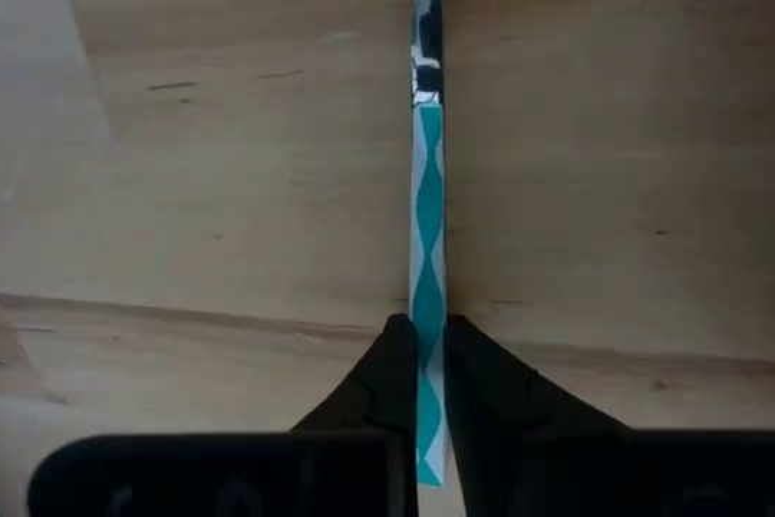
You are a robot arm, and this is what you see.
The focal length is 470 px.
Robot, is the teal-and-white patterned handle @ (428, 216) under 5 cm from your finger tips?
yes
